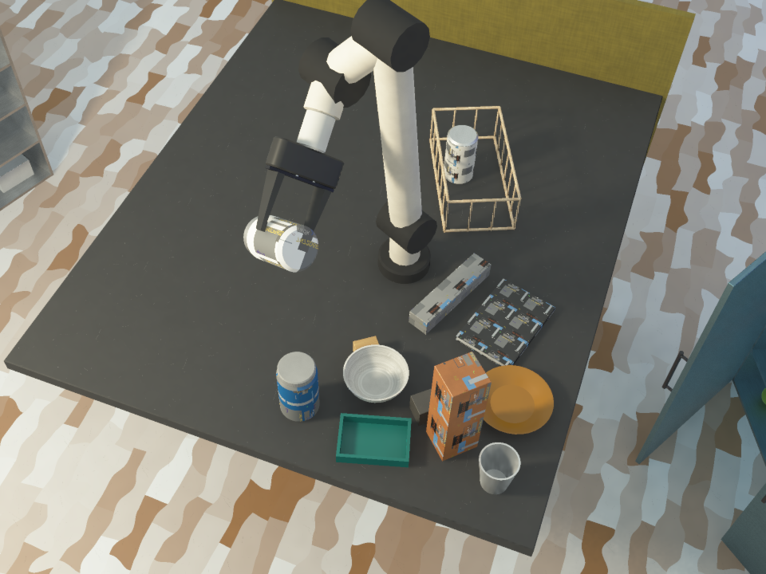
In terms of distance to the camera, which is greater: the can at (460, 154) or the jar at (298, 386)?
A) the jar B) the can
B) the can
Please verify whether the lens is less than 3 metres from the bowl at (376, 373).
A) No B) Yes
B) Yes
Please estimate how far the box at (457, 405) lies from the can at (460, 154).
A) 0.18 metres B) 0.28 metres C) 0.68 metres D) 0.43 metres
C) 0.68 metres
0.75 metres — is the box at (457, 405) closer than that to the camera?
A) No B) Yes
A) No
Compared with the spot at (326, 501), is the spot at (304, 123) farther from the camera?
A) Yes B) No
B) No
